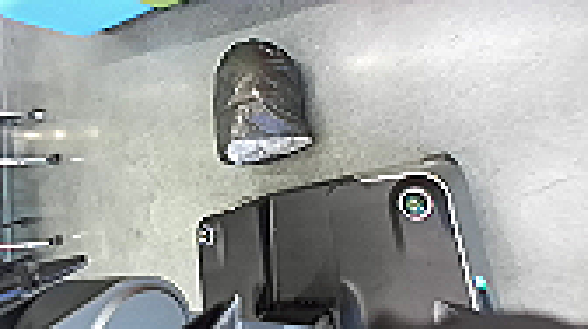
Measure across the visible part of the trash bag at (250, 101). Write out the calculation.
Actual size ≈ 24.2 cm
Opposite edges: (215, 107), (301, 94)
Size in pixels = √((301 - 215)² + (107 - 94)²) = 87 px
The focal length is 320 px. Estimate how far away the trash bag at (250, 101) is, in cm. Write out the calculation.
Depth = focal length · actual size / size in pixels = 320 · 24.2 / 87 = 89.0 cm
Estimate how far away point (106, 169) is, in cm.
162.4
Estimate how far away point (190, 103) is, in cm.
126.5
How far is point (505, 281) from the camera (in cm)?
70.8
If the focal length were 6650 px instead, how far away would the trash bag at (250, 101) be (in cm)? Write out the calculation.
Depth = focal length · actual size / size in pixels = 6650 · 24.2 / 87 = 1849.8 cm
